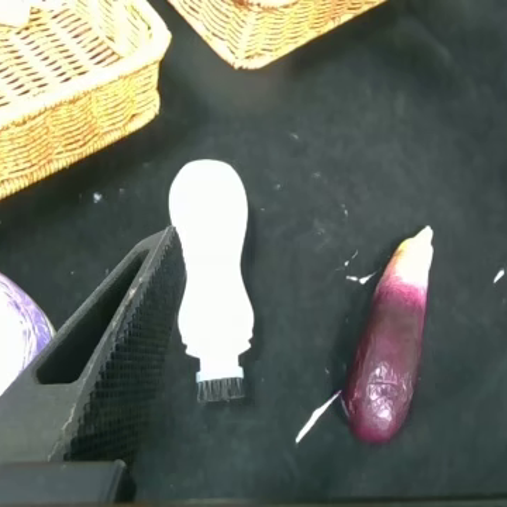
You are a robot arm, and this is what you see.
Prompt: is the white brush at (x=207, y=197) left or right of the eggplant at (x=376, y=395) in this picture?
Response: left

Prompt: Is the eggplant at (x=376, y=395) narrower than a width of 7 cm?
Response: yes

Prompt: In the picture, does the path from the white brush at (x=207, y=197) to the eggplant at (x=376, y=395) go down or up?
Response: down

